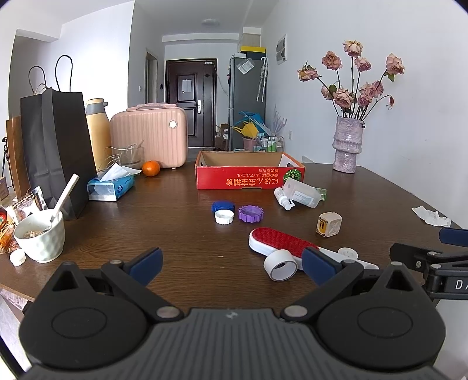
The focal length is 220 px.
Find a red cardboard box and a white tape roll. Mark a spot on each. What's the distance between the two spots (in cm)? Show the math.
Red cardboard box: pixel (216, 169), depth ≈ 61.5 cm
White tape roll: pixel (280, 264), depth ≈ 29.9 cm
Difference in the image plane ≈ 20.6 cm
Depth difference = 61.5 - 29.9 = 31.6 cm
Total distance = √(difference in the image plane² + depth difference²) = √(20.6² + 31.6²) = 37.7 cm
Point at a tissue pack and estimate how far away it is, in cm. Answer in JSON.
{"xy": [106, 190], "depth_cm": 53.3}
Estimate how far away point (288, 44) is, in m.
1.954
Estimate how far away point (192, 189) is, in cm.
64.3
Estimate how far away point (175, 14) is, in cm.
266.7
